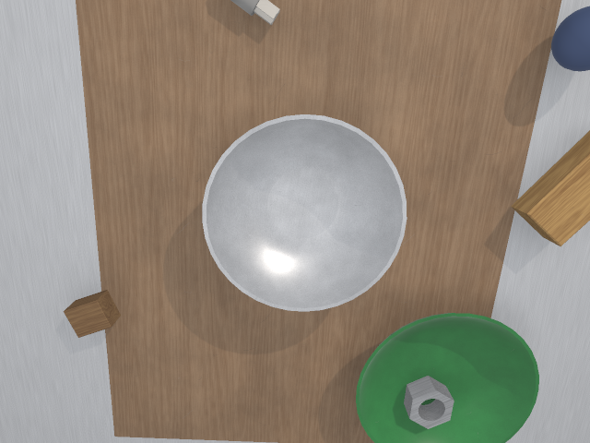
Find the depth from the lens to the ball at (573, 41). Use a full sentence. The ball at (573, 41) has a depth from the camera of 27.4 cm.
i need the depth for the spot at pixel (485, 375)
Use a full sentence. The camera's distance to the spot at pixel (485, 375) comes out to 38.4 cm.
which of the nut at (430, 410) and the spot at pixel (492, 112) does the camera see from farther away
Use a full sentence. Between the spot at pixel (492, 112) and the nut at (430, 410), the one that lies farther from the camera is the nut at (430, 410).
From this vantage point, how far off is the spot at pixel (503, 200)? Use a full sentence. Looking through the camera, the spot at pixel (503, 200) is about 34.1 cm away.
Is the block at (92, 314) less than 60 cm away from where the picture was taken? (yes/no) yes
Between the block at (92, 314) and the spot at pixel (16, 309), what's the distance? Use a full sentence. The block at (92, 314) and the spot at pixel (16, 309) are 8.4 cm apart.
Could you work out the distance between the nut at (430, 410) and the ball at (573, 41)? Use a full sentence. The direct distance between the nut at (430, 410) and the ball at (573, 41) works out to 33.1 cm.
